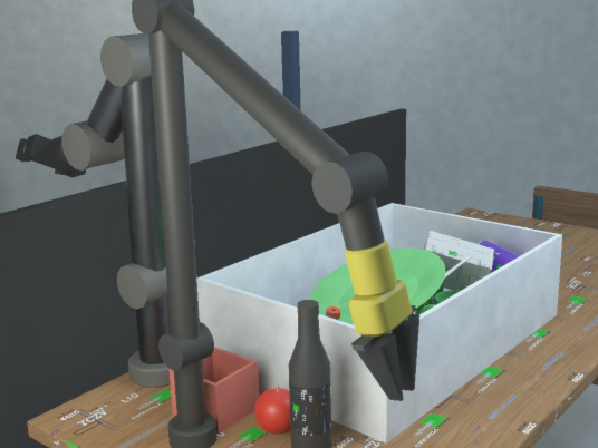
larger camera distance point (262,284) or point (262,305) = point (262,284)
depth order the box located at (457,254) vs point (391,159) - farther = point (391,159)
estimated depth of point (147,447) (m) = 1.21
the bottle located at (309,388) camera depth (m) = 1.14
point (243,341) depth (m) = 1.37
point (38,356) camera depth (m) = 1.55
